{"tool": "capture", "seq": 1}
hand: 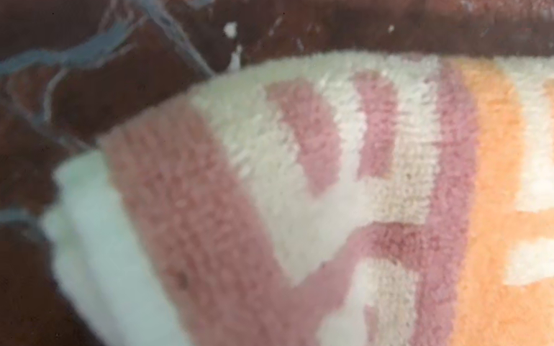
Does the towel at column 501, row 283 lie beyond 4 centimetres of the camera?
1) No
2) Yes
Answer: 2)
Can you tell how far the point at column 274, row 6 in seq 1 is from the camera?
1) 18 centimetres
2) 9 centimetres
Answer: 2)
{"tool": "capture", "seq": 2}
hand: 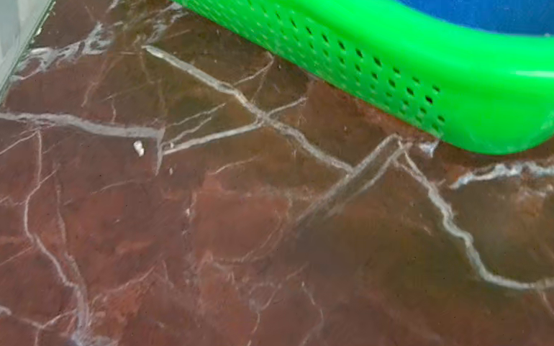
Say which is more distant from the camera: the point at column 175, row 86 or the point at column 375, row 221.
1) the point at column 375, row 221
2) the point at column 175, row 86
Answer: 2)
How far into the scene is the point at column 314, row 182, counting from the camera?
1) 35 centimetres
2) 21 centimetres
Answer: 2)
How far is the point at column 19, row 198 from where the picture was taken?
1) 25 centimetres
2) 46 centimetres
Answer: 1)
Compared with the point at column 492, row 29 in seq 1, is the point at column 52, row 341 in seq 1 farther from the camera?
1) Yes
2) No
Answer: 2)
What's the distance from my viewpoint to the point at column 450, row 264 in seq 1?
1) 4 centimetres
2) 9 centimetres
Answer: 2)
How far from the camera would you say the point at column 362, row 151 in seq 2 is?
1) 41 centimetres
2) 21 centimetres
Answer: 2)
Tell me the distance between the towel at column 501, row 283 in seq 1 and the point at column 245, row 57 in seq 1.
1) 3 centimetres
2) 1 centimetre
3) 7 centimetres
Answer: 3)
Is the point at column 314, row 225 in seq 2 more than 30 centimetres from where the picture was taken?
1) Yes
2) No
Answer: 2)
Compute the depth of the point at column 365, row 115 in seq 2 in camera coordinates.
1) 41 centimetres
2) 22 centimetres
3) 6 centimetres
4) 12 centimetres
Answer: 2)
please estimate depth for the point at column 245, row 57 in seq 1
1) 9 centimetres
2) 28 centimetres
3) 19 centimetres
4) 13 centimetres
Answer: 1)
